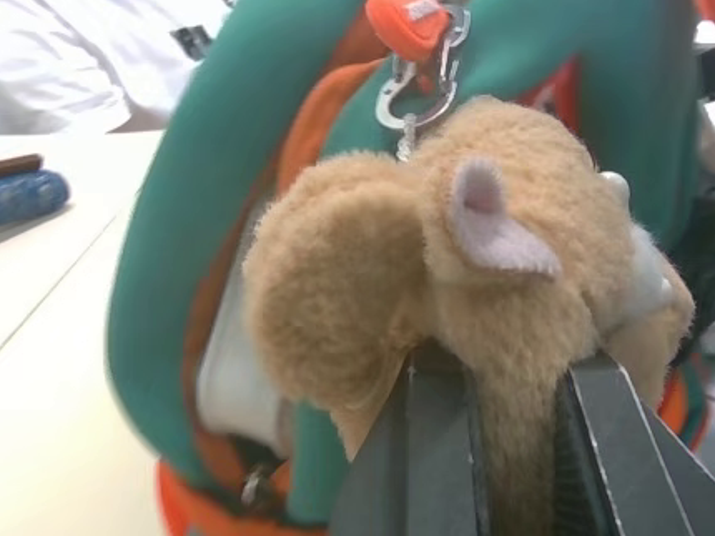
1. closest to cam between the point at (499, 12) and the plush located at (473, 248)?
The nearer one is the plush located at (473, 248).
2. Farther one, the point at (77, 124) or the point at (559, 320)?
The point at (77, 124).
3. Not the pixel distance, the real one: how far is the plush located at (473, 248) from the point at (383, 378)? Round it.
Roughly 2 cm in a straight line.
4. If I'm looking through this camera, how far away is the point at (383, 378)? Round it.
The depth is 9 cm.
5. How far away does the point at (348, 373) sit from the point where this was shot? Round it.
It's 9 cm away.
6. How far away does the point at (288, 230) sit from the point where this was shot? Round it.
It's 9 cm away.
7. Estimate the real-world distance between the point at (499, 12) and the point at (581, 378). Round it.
Around 9 cm, point to point.
